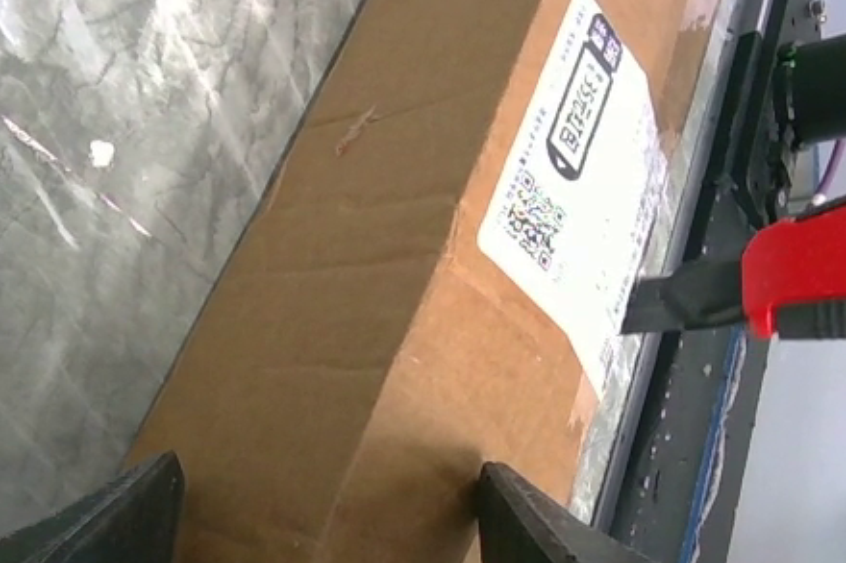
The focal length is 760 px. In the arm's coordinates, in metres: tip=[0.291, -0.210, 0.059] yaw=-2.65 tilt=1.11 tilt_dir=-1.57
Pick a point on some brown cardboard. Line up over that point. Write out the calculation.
Brown cardboard: pixel (364, 360)
Spot straight below the gripper: (325, 478)
Offset right in the picture ≈ -0.002 m
Offset up in the picture ≈ 0.022 m
Picture right, in the arm's axes = (cos(yaw), sin(yaw)) = (cos(-2.65), sin(-2.65)) = (-0.882, -0.472)
Picture up, in the arm's axes = (-sin(yaw), cos(yaw)) = (0.472, -0.882)
Move = offset right × picture right + offset up × picture up = -0.002 × (-0.882, -0.472) + 0.022 × (0.472, -0.882) = (0.012, -0.018) m
New position = tip + move = (0.291, -0.210) + (0.012, -0.018) = (0.303, -0.228) m
Distance to move = √(0.012² + (-0.018)²) = 0.022 m
Lined up already (within 0.02 m)? 0.022 ≥ 0.02, so no
